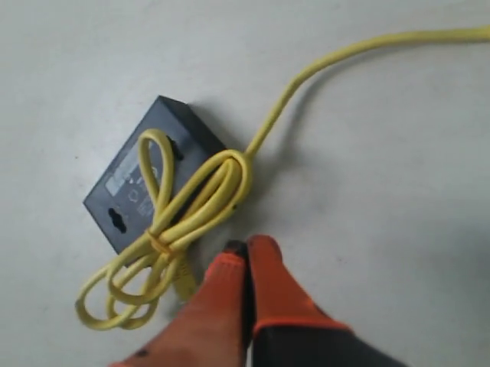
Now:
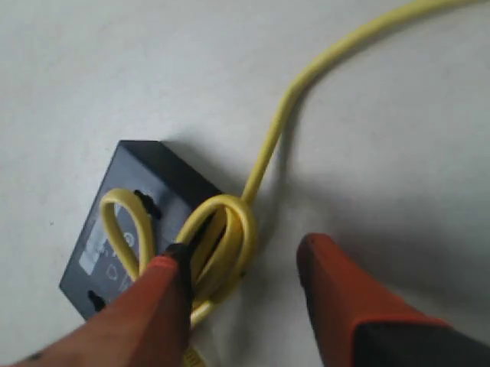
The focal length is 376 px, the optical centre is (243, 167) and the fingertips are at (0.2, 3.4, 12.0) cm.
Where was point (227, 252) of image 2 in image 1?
[227, 190]
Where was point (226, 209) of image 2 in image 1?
[232, 159]
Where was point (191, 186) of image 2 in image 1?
[208, 139]
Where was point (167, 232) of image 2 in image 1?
[184, 171]
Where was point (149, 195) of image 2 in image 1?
[175, 141]
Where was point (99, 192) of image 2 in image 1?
[135, 131]
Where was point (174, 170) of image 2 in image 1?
[196, 125]
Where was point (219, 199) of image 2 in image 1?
[229, 152]
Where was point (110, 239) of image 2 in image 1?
[142, 165]
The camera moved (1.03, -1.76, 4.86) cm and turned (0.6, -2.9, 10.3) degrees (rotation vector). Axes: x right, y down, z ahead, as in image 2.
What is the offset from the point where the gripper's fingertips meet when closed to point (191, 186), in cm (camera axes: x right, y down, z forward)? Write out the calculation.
Match in image 1: (208, 139)
Lens distortion: small
Without the rotation = (208, 139) rotated by (-0.6, 2.9, -10.3) degrees = (223, 148)
Parallax in y = 148 - 186 = -38 px
Pixels from centre = 148 - 167 = -19 px
Depth = (focal length * move down - pixels from centre * move ahead) / parallax = (376 * (-1.76) - (-19) * 4.86) / (-38) = (-661.76 - (-92.34)) / (-38) = -569.42 / (-38) = 15.0 cm
Right of the camera = (x - centre x) * depth / focal length = (191 - 243) * 15.0 / 376 = -2.1 cm
Down from the camera = (y - centre y) * depth / focal length = (186 - 167) * 15.0 / 376 = 0.8 cm
From the fingertips = (right, down, depth) - fingertips = (-2.1, 0.8, 15.0) - (0.2, 3.4, 12.0) = (-2.3, -2.6, 3.0) cm
Would the fingertips close on that exact spot? no
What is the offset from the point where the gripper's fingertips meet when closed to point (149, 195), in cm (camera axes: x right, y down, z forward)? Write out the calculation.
Match in image 1: (175, 141)
Lens distortion: small
Without the rotation = (175, 141) rotated by (-0.6, 2.9, -10.3) degrees = (191, 156)
Parallax in x = 191 - 149 = 42 px
Pixels from centre = 191 - 243 = -52 px
Depth = (focal length * move right - pixels from centre * move ahead) / parallax = (376 * 1.03 - (-52) * 4.86) / 42 = (387.28 - (-252.72)) / 42 = 640 / 42 = 15.2 cm
Right of the camera = (x - centre x) * depth / focal length = (149 - 243) * 15.2 / 376 = -3.8 cm
Down from the camera = (y - centre y) * depth / focal length = (195 - 167) * 15.2 / 376 = 1.1 cm
From the fingertips = (right, down, depth) - fingertips = (-3.8, 1.1, 15.2) - (0.2, 3.4, 12.0) = (-4.0, -2.3, 3.2) cm
Would the fingertips close on that exact spot? no
